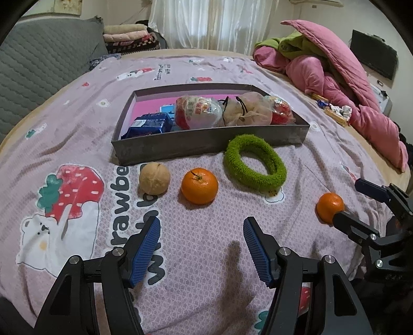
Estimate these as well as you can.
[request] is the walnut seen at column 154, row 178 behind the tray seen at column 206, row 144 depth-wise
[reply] No
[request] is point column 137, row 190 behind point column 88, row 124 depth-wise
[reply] No
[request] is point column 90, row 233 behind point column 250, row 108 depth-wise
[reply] No
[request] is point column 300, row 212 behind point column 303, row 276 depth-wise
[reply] Yes
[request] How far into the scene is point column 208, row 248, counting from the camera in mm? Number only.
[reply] 127
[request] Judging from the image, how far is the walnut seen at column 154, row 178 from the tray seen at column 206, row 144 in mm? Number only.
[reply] 83
